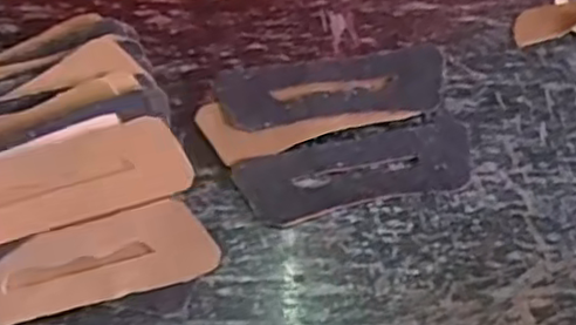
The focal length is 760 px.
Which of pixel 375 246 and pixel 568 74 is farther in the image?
pixel 568 74

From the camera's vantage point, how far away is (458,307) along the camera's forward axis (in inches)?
14.06

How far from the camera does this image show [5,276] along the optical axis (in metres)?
0.35

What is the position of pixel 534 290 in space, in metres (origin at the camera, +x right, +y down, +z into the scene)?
(0.118, 0.061, 0.360)

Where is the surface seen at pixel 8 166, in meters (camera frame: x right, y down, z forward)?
(-0.125, 0.002, 0.349)

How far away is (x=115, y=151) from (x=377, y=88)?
5.63 inches

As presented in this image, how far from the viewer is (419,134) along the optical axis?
0.40m

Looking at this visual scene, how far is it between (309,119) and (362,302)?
0.328 feet

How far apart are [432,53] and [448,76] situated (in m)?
0.02

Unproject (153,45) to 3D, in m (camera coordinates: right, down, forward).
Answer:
(-0.076, -0.067, 0.439)

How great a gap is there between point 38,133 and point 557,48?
0.938 feet

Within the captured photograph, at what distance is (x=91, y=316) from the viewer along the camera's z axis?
0.36m

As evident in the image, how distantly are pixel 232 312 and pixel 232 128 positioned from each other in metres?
0.10

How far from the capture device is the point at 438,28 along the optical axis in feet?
1.46

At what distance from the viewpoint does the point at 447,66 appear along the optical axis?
0.43 meters

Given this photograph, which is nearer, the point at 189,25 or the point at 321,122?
the point at 321,122

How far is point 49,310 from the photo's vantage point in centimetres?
35.7

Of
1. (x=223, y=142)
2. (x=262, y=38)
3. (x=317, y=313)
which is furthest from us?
(x=262, y=38)

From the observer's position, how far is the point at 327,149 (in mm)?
403

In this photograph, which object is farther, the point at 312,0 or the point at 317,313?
the point at 312,0

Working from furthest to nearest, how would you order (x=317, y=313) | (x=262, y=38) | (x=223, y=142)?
(x=262, y=38) → (x=223, y=142) → (x=317, y=313)

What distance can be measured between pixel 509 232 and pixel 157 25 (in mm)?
229

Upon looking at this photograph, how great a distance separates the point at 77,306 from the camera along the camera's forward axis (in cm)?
35.8
